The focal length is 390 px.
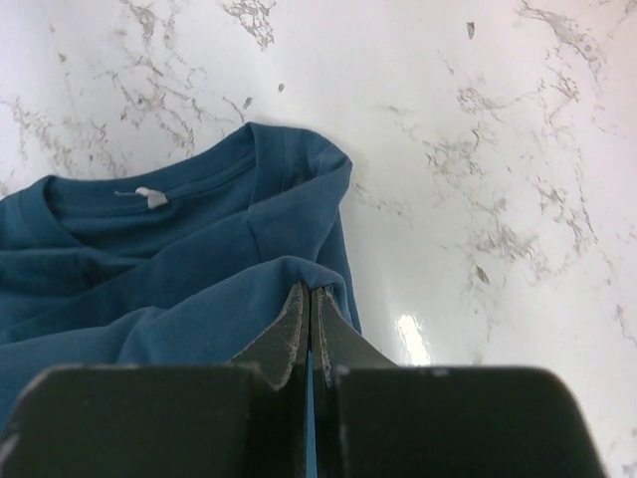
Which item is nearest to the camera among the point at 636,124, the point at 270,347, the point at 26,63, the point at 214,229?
the point at 270,347

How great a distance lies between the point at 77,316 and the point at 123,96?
16.2 cm

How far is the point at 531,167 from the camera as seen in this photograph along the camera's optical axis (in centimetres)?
26.6

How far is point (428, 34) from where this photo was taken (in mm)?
279

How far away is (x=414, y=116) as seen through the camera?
0.274 meters

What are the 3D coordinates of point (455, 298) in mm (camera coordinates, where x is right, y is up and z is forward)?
(93, -39, 261)

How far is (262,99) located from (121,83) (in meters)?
0.108

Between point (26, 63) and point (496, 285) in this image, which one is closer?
point (496, 285)

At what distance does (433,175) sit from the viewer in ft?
0.884

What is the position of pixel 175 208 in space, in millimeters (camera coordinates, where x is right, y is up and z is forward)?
(-99, 22, 272)

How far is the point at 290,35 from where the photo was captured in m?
0.284

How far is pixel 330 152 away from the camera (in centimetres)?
26.1

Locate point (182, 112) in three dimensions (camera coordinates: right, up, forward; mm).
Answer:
(-98, 94, 284)

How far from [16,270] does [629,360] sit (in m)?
0.412

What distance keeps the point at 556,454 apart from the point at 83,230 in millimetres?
301

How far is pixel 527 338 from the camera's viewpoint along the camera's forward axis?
25.7 cm

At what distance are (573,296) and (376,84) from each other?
19.8cm

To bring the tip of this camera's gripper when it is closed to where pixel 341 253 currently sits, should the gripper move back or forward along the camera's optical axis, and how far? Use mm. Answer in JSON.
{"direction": "forward", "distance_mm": 106}

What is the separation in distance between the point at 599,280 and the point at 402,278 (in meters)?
0.131

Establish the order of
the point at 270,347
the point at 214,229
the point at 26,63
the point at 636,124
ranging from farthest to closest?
the point at 26,63 > the point at 636,124 > the point at 214,229 > the point at 270,347

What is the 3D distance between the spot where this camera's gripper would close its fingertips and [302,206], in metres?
0.090

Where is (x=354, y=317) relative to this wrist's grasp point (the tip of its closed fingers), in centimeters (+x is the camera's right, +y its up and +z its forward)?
(2.8, -3.1, 11.2)

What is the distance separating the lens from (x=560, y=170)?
0.265 meters

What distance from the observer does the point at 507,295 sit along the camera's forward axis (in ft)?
0.852

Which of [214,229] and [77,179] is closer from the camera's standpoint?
[214,229]

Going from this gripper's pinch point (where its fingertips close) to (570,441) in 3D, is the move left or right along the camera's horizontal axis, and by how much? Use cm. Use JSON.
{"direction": "right", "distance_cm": 2.2}

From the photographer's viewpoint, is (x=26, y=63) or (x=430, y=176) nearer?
(x=430, y=176)
